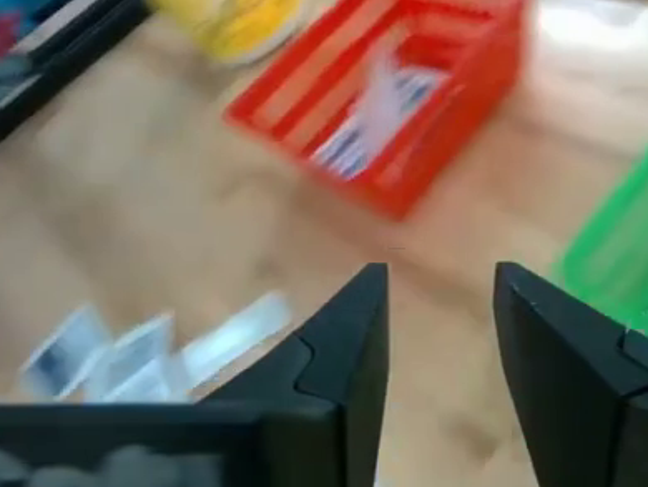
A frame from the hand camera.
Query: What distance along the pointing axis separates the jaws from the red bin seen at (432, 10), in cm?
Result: 26.7 cm.
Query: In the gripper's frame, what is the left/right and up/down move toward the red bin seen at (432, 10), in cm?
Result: Right by 0.9 cm; up by 4.8 cm.
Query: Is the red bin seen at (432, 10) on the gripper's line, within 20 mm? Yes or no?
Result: No.
